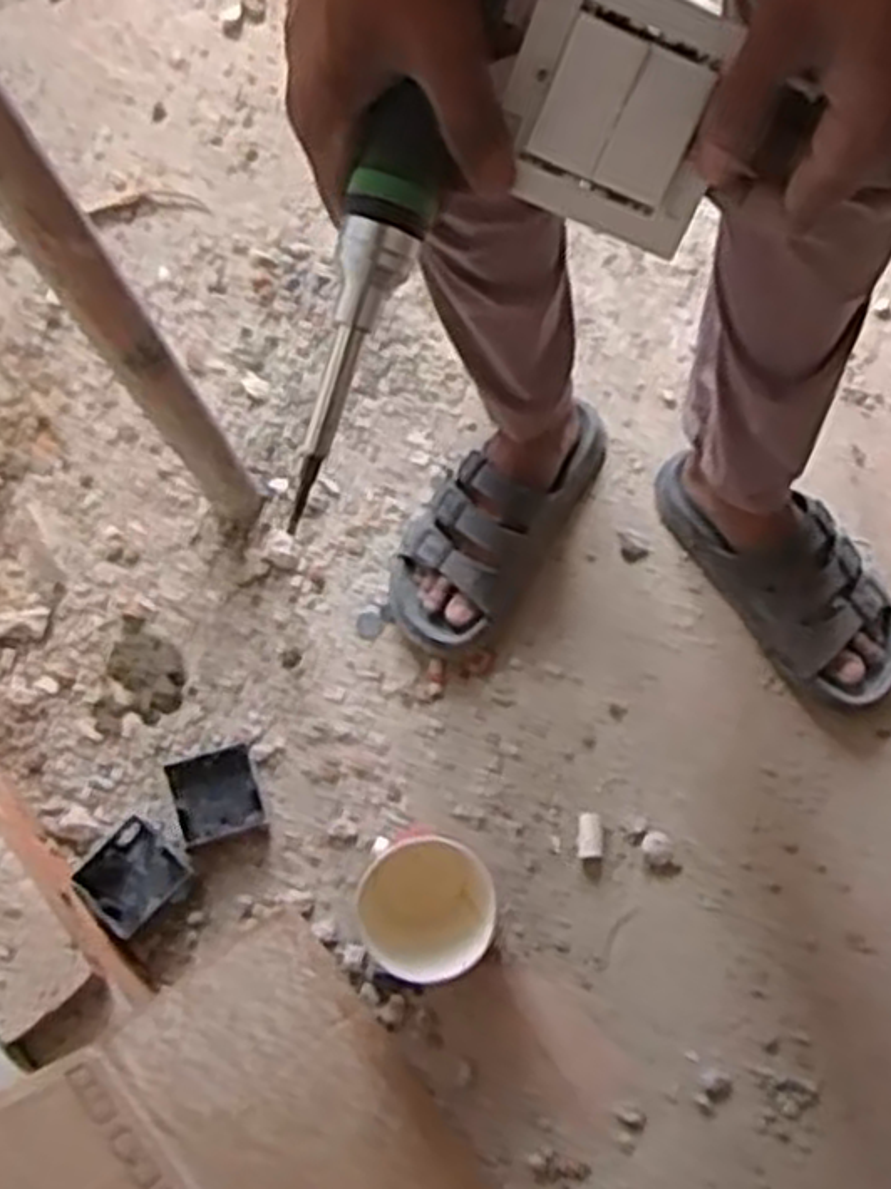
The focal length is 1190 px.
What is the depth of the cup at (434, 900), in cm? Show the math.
Edge pixels: (425, 833), (425, 986)
True size ~ 12.6 cm
Size in pixels = 986 - 833 = 153 px
Depth = focal length * true size / size in pixels = 1190 * 12.6 / 153 = 98.0 cm
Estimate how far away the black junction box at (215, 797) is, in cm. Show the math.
Edge pixels: (203, 752), (229, 840)
True size ~ 7.7 cm
Size in pixels = sqrt((229 - 203)**2 + (840 - 752)**2) = 92 px
Depth = focal length * true size / size in pixels = 1190 * 7.7 / 92 = 99.6 cm
